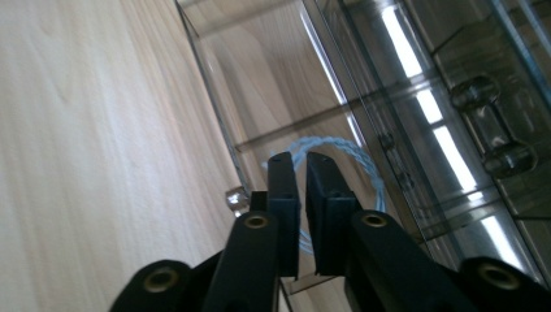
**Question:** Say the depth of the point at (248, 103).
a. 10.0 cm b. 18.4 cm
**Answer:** b.

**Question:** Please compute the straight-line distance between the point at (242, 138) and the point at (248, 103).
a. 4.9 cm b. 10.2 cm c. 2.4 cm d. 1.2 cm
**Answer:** c.

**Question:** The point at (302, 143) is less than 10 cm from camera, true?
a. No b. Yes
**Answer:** a.

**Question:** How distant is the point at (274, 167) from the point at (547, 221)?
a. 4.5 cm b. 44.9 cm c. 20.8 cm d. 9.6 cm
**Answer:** d.

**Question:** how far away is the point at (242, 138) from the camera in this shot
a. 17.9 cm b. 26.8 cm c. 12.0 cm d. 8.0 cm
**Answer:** a.

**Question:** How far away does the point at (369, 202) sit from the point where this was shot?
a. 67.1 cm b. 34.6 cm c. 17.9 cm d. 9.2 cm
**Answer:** c.

